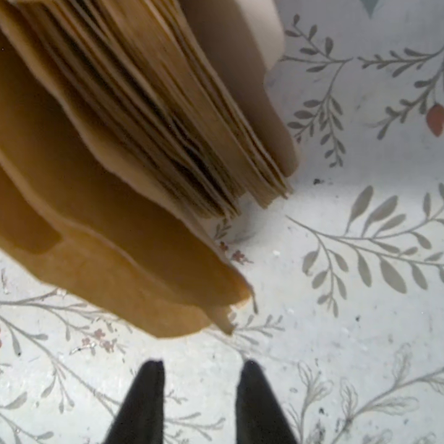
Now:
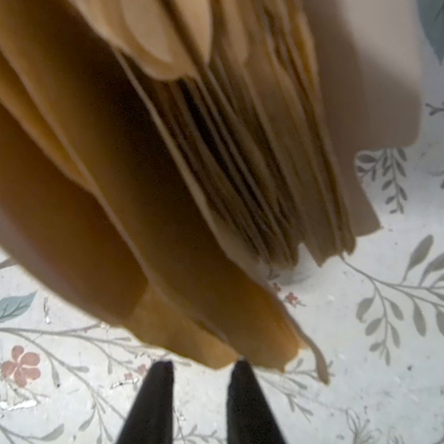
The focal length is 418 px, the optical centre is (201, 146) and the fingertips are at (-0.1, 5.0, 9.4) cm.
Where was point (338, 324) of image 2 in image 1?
[285, 279]
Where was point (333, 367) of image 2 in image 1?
[282, 322]
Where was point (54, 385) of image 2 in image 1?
[15, 354]
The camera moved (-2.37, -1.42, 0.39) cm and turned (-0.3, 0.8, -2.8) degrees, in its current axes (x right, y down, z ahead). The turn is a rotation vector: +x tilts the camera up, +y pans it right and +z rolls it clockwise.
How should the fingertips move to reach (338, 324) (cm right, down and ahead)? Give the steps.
Match in image 1: (285, 279)
Lens distortion: small
Corrected for the turn = (285, 279) rotated by (0.3, -0.8, 2.8) degrees = (272, 280)
Disparity in x = 272 - 338 = -66 px
Pixels from centre = 272 - 201 = 71 px
Depth = (focal length × move right - pixels from centre × move ahead) / disparity = (418 × (-2.37) - 71 × 0.39) / (-66) = (-990.66 - 27.69) / (-66) = -1018.35 / (-66) = 15.4 cm
Right of the camera ≈ 5.1 cm
Down from the camera ≈ 6.2 cm
From the fingertips = (right, down, depth) - fingertips = (5.1, 6.2, 15.4) - (-0.1, 5.0, 9.4) = (5.2, 1.2, 6.0) cm
Would closing now pinch that exact spot? no
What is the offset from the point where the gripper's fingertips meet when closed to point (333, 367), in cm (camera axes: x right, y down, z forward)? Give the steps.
Match in image 1: (282, 322)
Lens distortion: small
Corrected for the turn = (282, 322) rotated by (0.3, -0.8, 2.8) degrees = (267, 323)
Disparity in x = 267 - 333 = -66 px
Pixels from centre = 267 - 201 = 66 px
Depth = (focal length × move right - pixels from centre × move ahead) / disparity = (418 × (-2.37) - 66 × 0.39) / (-66) = (-990.66 - 25.74) / (-66) = -1016.4 / (-66) = 15.4 cm
Right of the camera ≈ 4.9 cm
Down from the camera ≈ 7.7 cm
From the fingertips = (right, down, depth) - fingertips = (4.9, 7.7, 15.4) - (-0.1, 5.0, 9.4) = (5.0, 2.7, 6.0) cm
Would closing now pinch that exact spot? no
